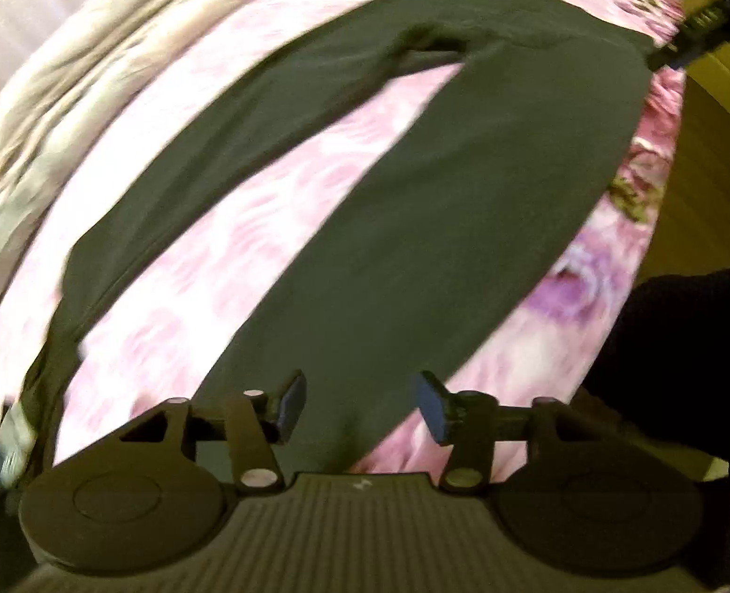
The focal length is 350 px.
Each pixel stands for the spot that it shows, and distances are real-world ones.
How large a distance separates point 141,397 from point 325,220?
283 millimetres

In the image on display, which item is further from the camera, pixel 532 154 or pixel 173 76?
pixel 173 76

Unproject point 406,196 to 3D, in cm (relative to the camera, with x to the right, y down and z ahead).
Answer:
(3.9, -9.5, 32.4)

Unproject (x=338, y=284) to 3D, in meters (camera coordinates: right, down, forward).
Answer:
(-0.023, -0.011, 0.313)

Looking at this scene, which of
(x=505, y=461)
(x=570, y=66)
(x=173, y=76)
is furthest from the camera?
(x=173, y=76)

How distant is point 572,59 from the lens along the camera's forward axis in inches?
13.36

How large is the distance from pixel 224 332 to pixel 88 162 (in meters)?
0.486

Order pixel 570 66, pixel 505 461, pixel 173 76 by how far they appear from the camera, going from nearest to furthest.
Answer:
pixel 505 461
pixel 570 66
pixel 173 76

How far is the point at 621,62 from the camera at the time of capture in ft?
1.080

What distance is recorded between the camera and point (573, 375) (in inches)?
10.29

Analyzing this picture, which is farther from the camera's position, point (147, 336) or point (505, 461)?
point (147, 336)

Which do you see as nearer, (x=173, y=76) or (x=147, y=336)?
(x=147, y=336)

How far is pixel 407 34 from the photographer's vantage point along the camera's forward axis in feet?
1.256

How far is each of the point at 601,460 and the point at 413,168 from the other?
1.040 feet

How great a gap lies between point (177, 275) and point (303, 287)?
0.160 meters

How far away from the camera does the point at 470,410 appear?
0.301 ft

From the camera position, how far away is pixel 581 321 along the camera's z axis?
0.271 meters

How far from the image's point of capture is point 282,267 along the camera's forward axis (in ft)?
1.085

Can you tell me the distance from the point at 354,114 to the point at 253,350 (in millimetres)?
277

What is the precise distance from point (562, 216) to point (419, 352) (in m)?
0.189

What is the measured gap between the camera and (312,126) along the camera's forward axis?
1.203ft

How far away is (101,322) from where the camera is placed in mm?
363

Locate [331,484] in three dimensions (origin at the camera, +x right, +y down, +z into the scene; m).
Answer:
(-0.007, 0.038, 0.064)
